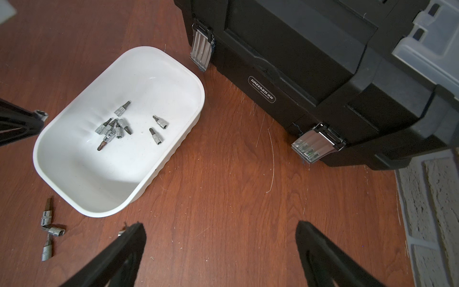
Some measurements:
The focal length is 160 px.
Robot: what's my move to the big black toolbox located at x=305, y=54 in my own frame, on all axes? Use a full sentence. Along the gripper's own axes, the big black toolbox is offset from the fingertips by 3.6 inches to the right, 3.5 inches up and 5.6 inches forward.
Distance the end effector must still advance to draw even with the white storage box located at x=99, y=180? Use a full sentence. The axial distance from the jaws to the white storage box located at x=99, y=180 is 6.0 inches.
Relative to the TCP, is the white storage box located at x=99, y=180 off to the right? No.
